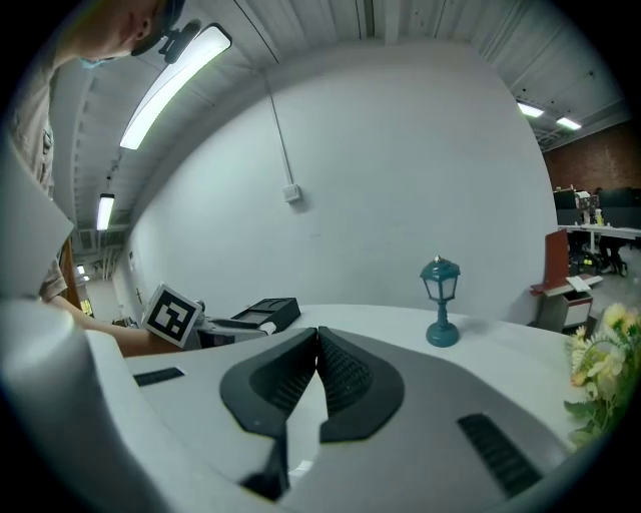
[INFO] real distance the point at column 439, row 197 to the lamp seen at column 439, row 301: 26.6 in.
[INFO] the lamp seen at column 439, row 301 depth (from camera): 9.7 in.
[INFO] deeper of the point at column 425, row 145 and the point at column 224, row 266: The point at column 224, row 266.
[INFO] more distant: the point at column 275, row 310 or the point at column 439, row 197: The point at column 439, row 197.
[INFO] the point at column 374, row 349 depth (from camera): 2.9 in.
